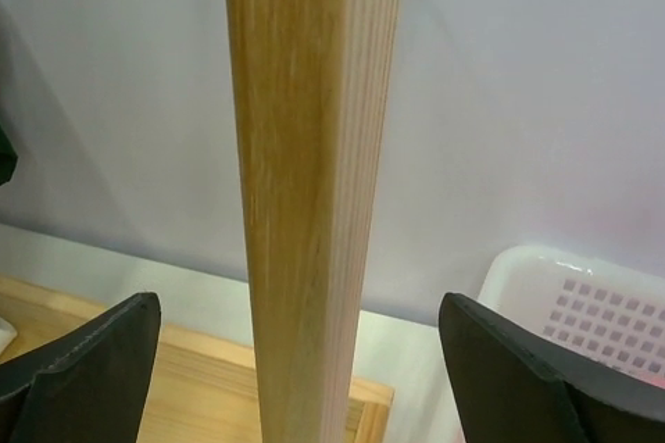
Input: Report the distance the white basket at (639, 324) lies ahead of the fingertips along the gripper's heading. A rough figure will do. Write numbers in words.
Output: Four inches.
Input: So is the white basket at (639, 324) left of the fingers, or right of them?
Output: Right.
